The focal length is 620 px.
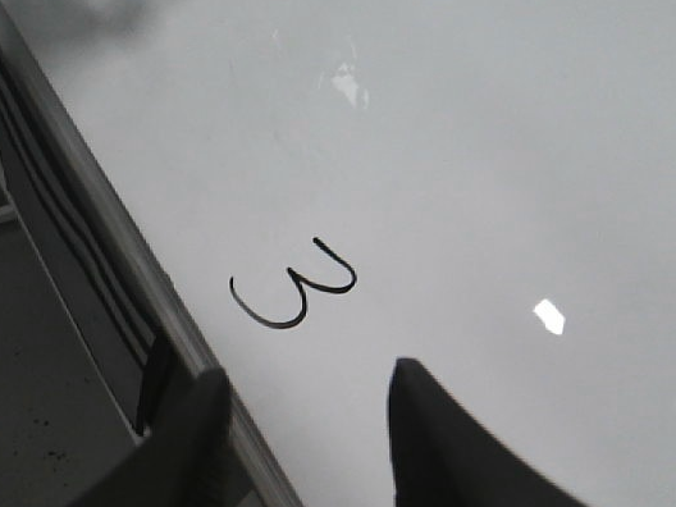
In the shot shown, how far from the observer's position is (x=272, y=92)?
36.9cm

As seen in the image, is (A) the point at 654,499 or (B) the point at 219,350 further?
(B) the point at 219,350

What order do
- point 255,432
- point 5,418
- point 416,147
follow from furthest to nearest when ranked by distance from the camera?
point 5,418, point 255,432, point 416,147

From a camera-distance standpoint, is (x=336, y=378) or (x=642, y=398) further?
(x=336, y=378)

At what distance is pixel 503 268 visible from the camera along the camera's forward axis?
304 mm

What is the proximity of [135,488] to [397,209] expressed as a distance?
0.267 m

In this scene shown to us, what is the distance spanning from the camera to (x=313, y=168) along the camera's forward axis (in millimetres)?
355

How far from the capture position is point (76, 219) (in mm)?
586

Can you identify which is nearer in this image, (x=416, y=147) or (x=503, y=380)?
(x=503, y=380)

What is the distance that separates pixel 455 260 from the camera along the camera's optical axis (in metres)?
0.315

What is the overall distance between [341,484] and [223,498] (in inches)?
9.94

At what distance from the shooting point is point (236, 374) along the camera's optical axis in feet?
1.210

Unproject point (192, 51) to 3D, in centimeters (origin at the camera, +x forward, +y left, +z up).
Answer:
(39.5, 9.3, 12.8)

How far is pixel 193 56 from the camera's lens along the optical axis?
1.293 feet

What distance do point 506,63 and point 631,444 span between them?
182mm

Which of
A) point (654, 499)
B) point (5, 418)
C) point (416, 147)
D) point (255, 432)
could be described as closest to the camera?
point (654, 499)

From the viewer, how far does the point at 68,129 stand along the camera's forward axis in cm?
43.2

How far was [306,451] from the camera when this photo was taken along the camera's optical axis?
34.9 cm

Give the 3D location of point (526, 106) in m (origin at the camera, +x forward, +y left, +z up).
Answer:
(0.302, -0.090, 0.070)

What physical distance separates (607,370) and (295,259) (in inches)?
6.59

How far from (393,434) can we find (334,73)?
0.892ft

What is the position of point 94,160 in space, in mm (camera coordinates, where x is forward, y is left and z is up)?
(426, 168, 64)

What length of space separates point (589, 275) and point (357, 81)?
15.7 cm
